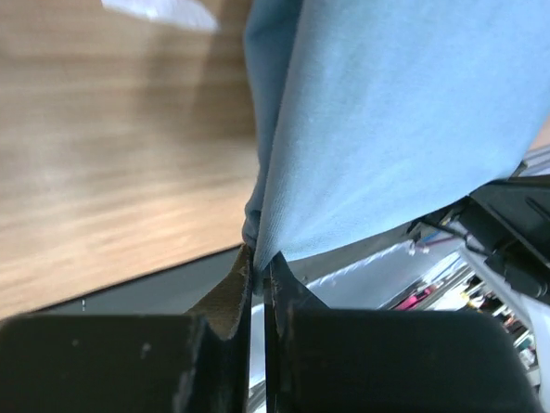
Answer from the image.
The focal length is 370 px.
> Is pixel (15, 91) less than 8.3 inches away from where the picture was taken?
yes
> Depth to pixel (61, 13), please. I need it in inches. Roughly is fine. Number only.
3
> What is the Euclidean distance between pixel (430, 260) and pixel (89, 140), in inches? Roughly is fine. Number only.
26
